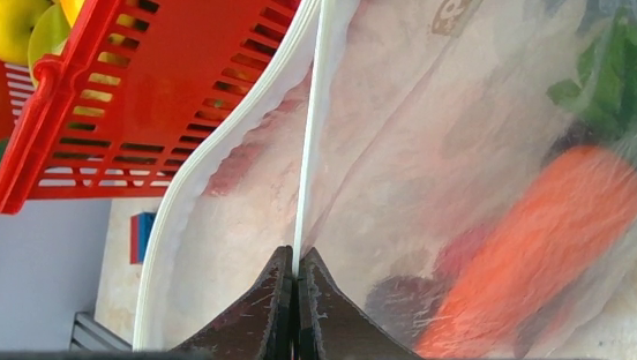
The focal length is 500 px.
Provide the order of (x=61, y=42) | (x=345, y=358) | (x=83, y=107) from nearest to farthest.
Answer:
1. (x=345, y=358)
2. (x=83, y=107)
3. (x=61, y=42)

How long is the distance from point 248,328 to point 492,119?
0.448ft

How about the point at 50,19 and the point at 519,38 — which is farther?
the point at 50,19

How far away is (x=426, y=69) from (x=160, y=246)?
0.10 meters

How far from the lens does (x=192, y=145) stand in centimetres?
45.9

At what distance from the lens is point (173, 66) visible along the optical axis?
1.267 ft

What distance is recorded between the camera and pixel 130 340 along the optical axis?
682mm

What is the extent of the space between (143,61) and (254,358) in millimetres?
340

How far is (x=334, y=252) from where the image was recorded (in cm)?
15.6

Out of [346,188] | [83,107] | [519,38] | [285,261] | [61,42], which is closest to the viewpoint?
[285,261]

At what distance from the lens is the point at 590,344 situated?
0.30 m

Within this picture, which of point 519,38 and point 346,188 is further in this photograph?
point 519,38

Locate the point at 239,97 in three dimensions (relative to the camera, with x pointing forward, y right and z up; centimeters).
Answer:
(45.1, -7.2, 7.4)

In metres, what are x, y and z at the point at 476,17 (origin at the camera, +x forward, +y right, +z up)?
(0.162, 0.051, 0.052)

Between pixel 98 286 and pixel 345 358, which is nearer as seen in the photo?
pixel 345 358

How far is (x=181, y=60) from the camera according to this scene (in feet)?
1.27

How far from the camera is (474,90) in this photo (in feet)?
0.58

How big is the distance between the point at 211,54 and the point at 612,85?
28.2 cm

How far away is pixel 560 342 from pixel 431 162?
0.657ft

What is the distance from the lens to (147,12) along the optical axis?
1.113 ft

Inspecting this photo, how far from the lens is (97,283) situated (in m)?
0.83

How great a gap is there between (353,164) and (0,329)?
783mm

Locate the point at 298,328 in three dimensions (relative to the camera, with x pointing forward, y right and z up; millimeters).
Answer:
(104, -4, -31)
